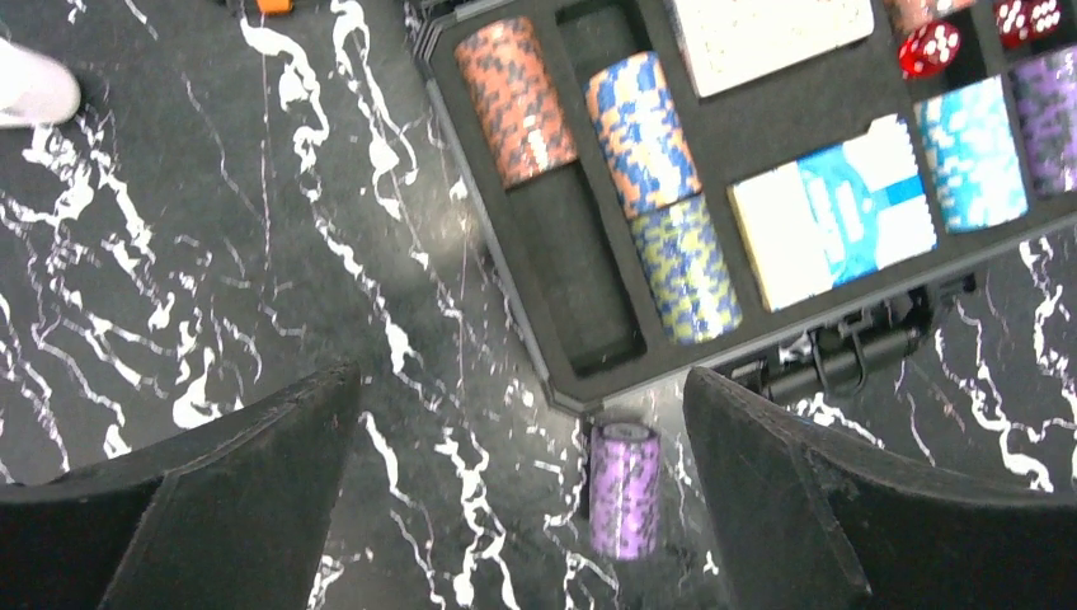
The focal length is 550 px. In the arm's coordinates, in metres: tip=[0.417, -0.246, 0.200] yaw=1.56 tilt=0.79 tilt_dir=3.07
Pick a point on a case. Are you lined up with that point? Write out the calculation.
Case: at (563, 250)
Spot straight below the gripper: (504, 312)
Error right in the image ≈ 0.031 m
Error up in the image ≈ 0.036 m
Image right, in the arm's axes = (cos(yaw), sin(yaw)) = (cos(1.56), sin(1.56)) = (0.011, 1.000)
Image up, in the arm's axes = (-sin(yaw), cos(yaw)) = (-1.000, 0.011)
Move = error right × image right + error up × image up = 0.031 × (0.011, 1.000) + 0.036 × (-1.000, 0.011) = (-0.036, 0.031) m
Goal = tip + move = (0.417, -0.246) + (-0.036, 0.031) = (0.381, -0.215) m
Length of the move = √((-0.036)² + 0.031²) = 0.048 m
Lined up (within 0.02 m)? 0.048 ≥ 0.02, so no
